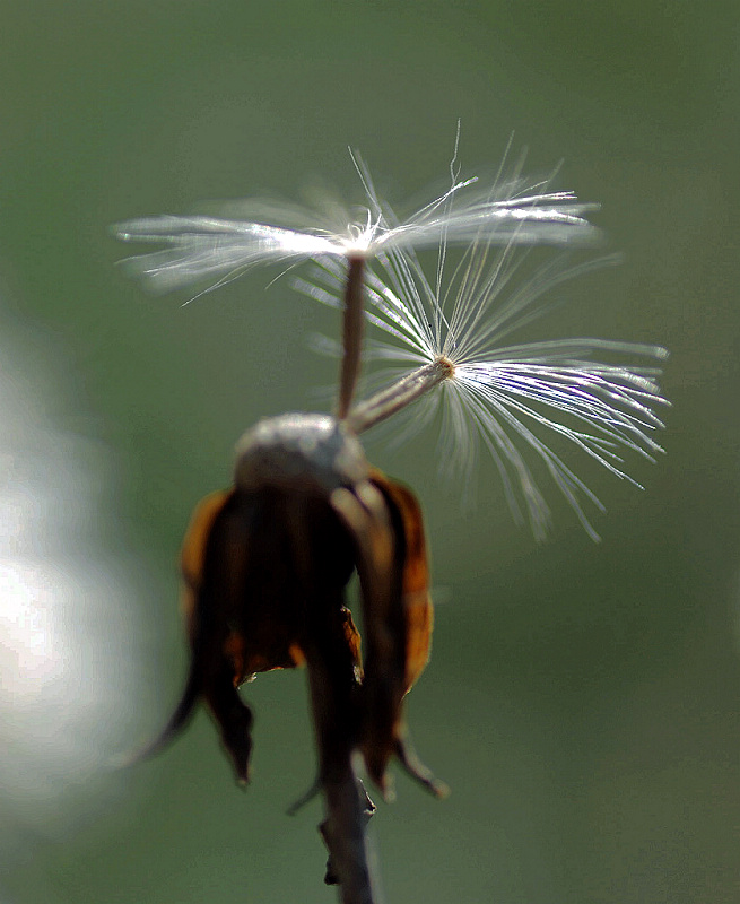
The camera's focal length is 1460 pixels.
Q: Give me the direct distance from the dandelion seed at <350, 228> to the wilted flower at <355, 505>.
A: 13 millimeters
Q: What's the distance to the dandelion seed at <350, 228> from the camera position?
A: 41 millimeters
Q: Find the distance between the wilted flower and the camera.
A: 31 millimeters
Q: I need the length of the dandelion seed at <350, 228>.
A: 14 millimeters
